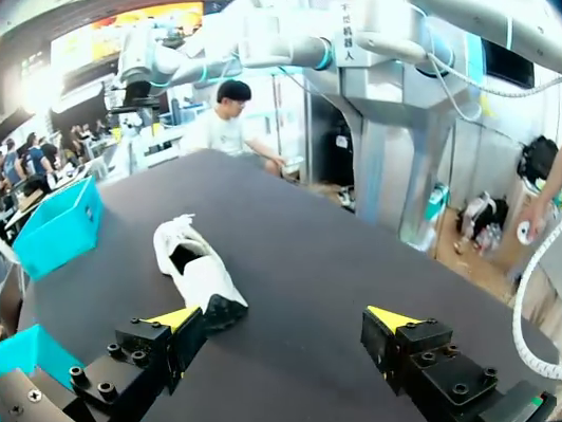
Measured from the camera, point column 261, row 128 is 302.7cm away.
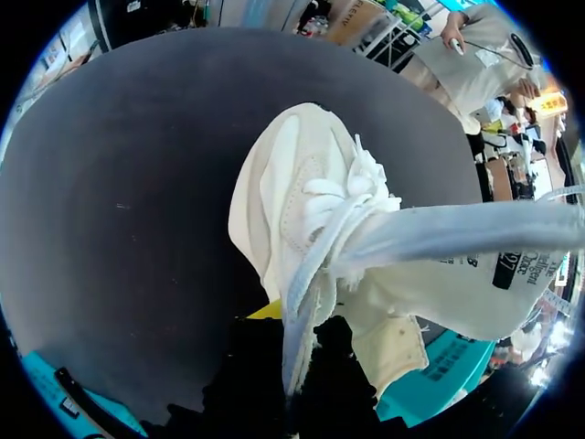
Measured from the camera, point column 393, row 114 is 28.5cm away.
